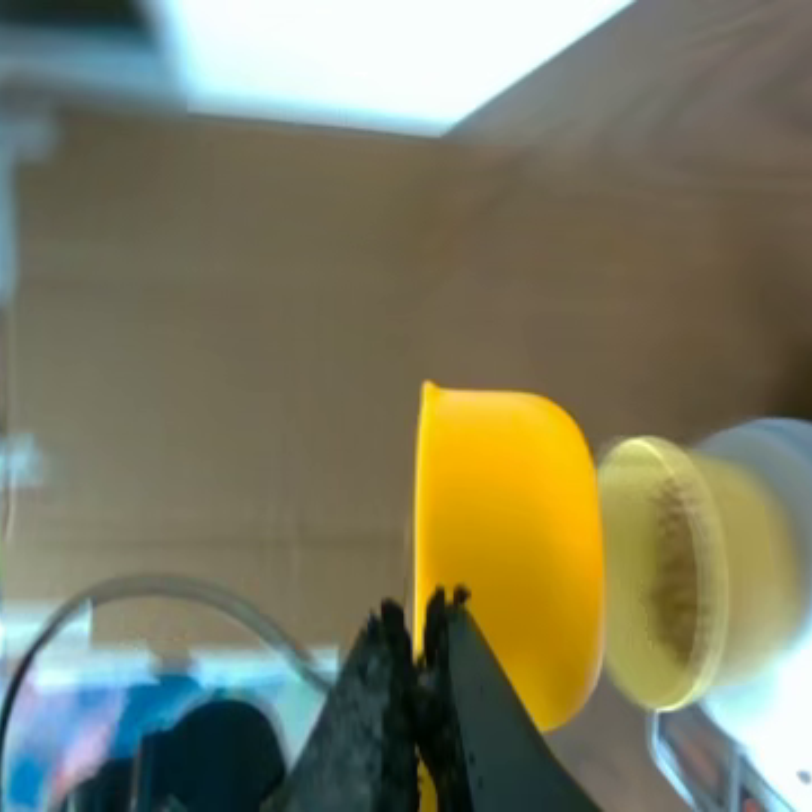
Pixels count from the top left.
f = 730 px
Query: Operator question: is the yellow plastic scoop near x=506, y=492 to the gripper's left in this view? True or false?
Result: False.
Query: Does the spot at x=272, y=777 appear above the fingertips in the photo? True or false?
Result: False.
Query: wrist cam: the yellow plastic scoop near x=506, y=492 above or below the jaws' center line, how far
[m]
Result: Go 0.01 m up.
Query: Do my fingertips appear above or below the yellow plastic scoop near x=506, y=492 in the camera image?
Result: The fingertips appear below the yellow plastic scoop near x=506, y=492 in the camera image.
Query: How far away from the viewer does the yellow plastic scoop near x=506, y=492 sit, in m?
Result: Depth: 0.11 m.
